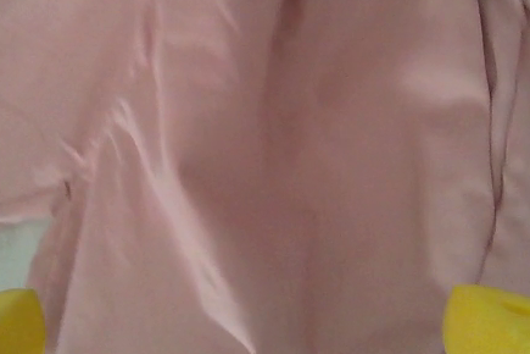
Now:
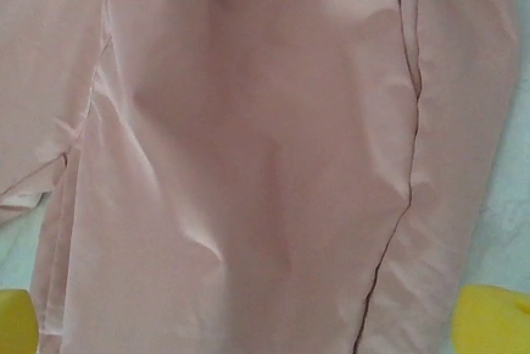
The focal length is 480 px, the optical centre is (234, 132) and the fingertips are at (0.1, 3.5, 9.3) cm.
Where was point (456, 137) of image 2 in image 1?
out of view
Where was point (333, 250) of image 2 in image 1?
[371, 351]
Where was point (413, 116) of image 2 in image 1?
[488, 230]
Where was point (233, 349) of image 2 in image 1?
out of view
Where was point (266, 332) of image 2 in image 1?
out of view
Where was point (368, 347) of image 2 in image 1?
out of view
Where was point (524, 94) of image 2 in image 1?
out of view
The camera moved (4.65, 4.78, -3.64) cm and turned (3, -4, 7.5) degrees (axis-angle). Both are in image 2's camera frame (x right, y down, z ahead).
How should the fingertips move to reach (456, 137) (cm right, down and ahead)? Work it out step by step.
Match in image 1: out of view, so can't triangulate
Depth by eye ~ 23.6 cm
Right of the camera = (x - centre x) * depth / focal length = (456 - 234) * 23.6 / 480 = 10.9 cm
Down from the camera = (y - centre y) * depth / focal length = (137 - 132) * 23.6 / 480 = 0.2 cm
Offset = (right, down, depth) - fingertips = (10.9, 0.2, 23.6) - (0.1, 3.5, 9.3) = (10.8, -3.3, 14.3) cm
If I closed now, would that point be between the fingertips? no
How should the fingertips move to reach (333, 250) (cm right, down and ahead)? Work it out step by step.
Match in image 1: (371, 351)
Lens distortion: small
With the camera's turn undone = (371, 351) rotated by (-3, 4, -7.5) degrees = (443, 365)
Disparity in y = 365 - 250 = 115 px
Pixels from centre = 365 - 132 = 233 px
Depth = (focal length * move down - pixels from centre * move ahead) / disparity = (480 * 4.78 - 233 * (-3.64)) / 115 = (2294.4 - (-848.12)) / 115 = 3142.52 / 115 = 27.3 cm
Right of the camera = (x - centre x) * depth / focal length = (333 - 234) * 27.3 / 480 = 5.6 cm
Down from the camera = (y - centre y) * depth / focal length = (250 - 132) * 27.3 / 480 = 6.7 cm
Offset = (right, down, depth) - fingertips = (5.6, 6.7, 27.3) - (0.1, 3.5, 9.3) = (5.5, 3.2, 18.0) cm
If I closed now, would that point be between the fingertips? no
